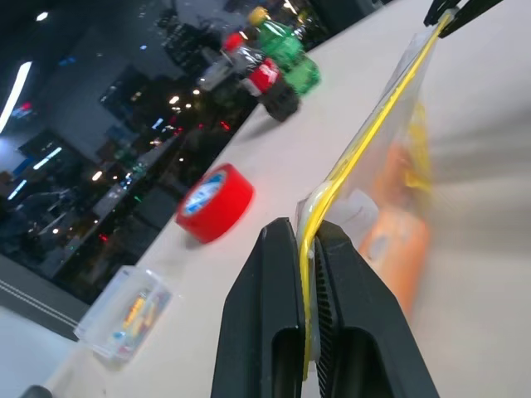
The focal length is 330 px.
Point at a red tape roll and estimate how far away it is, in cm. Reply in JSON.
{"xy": [216, 202], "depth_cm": 40.3}
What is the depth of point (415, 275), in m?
0.168
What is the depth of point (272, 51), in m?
0.517
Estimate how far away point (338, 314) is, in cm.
6.1
